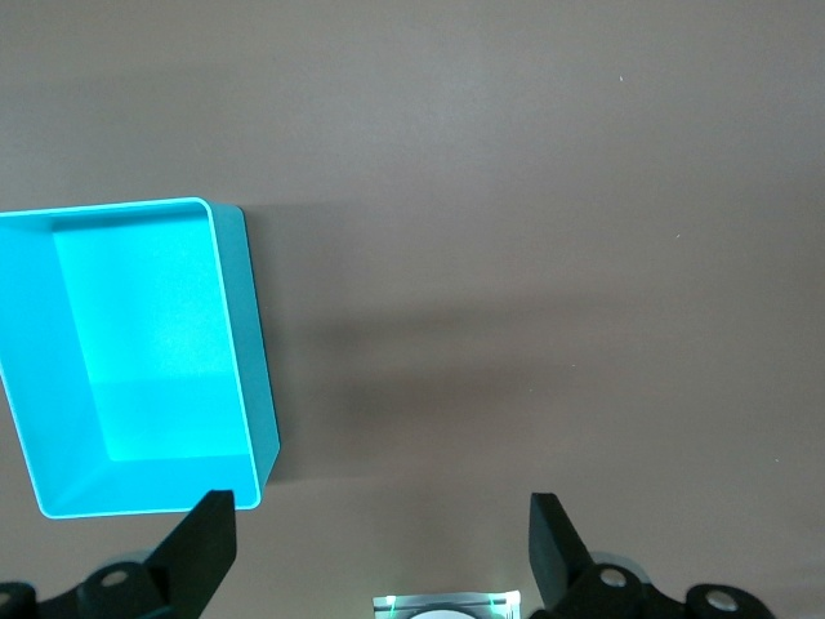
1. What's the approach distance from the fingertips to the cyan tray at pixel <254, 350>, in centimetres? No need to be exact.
38 centimetres
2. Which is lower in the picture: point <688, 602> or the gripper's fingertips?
Point <688, 602>
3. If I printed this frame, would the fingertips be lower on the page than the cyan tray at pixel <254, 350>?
Yes
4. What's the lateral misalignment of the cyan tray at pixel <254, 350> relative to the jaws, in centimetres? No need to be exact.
Left by 17 centimetres
